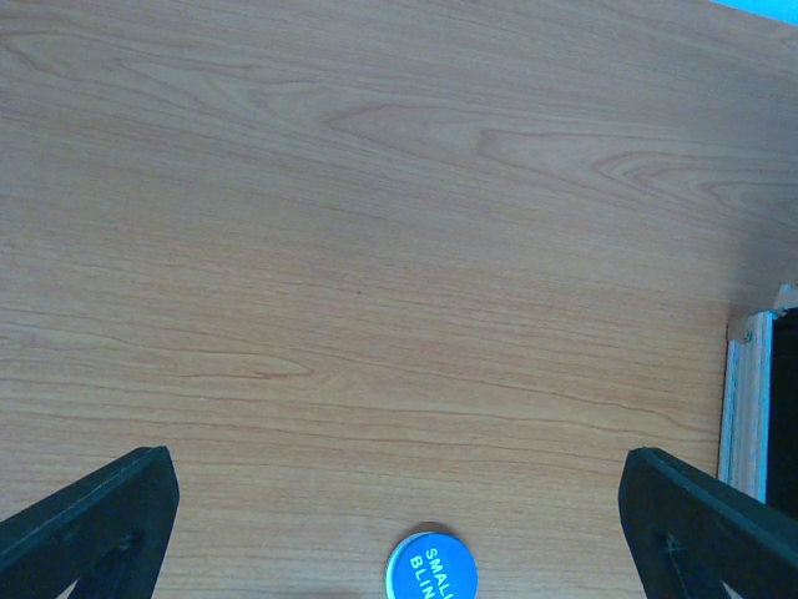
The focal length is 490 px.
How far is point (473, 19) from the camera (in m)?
0.377
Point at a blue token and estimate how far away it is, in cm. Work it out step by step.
Position in the image: (430, 567)
Endpoints: (388, 565), (475, 565)
Span in the image = 475 - 388 = 87 px
Physical span: about 4.8 cm
Distance = focal length * physical span / span in the image = 490 * 4.8 / 87 = 27.0 cm
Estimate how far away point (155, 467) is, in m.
0.088
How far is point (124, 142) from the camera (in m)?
0.294
